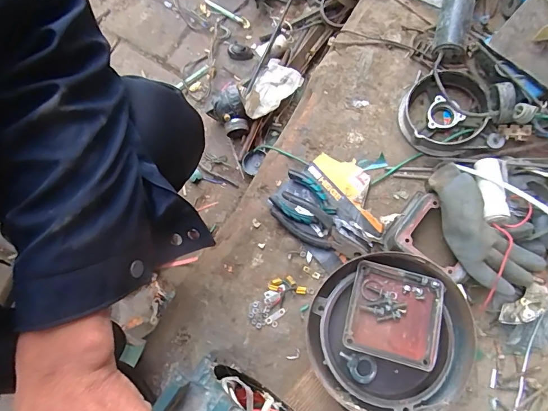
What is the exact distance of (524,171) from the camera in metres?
0.561

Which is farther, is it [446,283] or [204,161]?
[204,161]

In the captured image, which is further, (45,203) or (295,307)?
(295,307)

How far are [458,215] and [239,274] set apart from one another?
0.318m

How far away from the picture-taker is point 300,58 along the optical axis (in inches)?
32.30

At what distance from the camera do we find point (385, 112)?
622 millimetres

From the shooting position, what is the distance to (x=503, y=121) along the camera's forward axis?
55.2 centimetres

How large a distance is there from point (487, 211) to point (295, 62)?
495 mm

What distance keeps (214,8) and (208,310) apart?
70.4 cm

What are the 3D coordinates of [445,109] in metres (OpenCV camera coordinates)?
(0.274, -0.153, 0.602)

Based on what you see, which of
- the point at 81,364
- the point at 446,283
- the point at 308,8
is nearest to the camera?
the point at 81,364

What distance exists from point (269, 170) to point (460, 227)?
0.310 m

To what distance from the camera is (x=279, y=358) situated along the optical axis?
53.3cm

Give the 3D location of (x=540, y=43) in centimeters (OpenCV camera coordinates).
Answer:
(38.3, -23.2, 53.8)

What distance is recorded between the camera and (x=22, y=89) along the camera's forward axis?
0.807 ft

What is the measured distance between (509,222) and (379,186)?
18.4 cm

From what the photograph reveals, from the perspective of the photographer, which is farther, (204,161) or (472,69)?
(204,161)

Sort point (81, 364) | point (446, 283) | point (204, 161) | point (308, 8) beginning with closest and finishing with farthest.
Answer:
1. point (81, 364)
2. point (446, 283)
3. point (204, 161)
4. point (308, 8)

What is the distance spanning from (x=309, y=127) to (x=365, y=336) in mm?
350

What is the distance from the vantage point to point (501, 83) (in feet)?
1.748

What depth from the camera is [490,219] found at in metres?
0.508

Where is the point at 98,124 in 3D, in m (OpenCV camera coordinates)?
(-0.127, -0.059, 0.282)

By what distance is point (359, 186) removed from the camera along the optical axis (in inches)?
23.05
